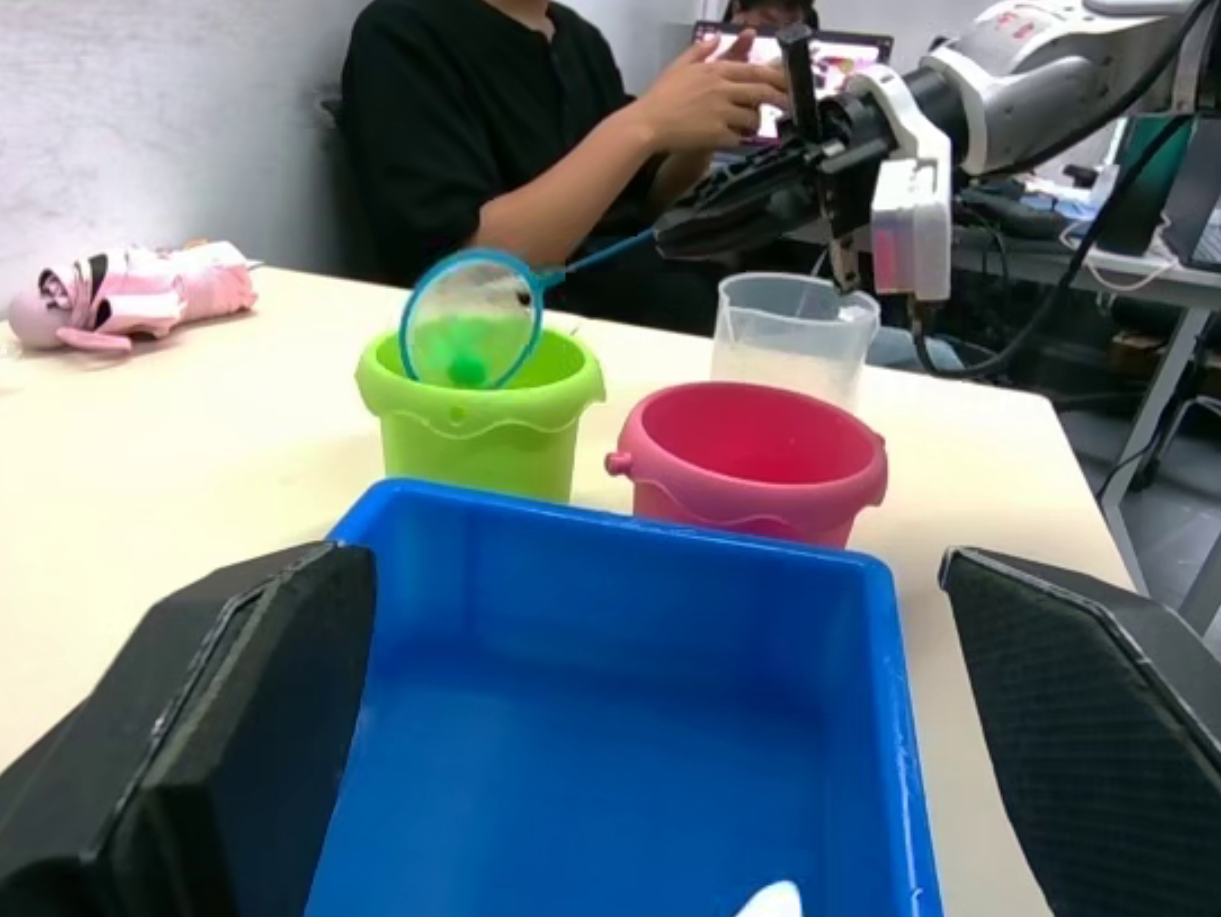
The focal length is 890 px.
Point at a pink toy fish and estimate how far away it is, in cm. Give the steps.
Pixel: (109, 298)
Edge pixels: (14, 330), (246, 265)
Apparent size = √((246 - 14)² + (330 - 265)²) = 241 px
Actual size ≈ 16.2 cm
Distance from the camera = focal length · actual size / apparent size = 890 · 16.2 / 241 = 59.8 cm
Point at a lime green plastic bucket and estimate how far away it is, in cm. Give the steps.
Pixel: (505, 440)
Edge pixels: (359, 385), (577, 420)
Apparent size = √((577 - 359)² + (420 - 385)²) = 221 px
Actual size ≈ 9.6 cm
Distance from the camera = focal length · actual size / apparent size = 890 · 9.6 / 221 = 38.7 cm
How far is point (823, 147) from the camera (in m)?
0.372
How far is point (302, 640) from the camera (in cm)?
7.3
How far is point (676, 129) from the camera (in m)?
0.929
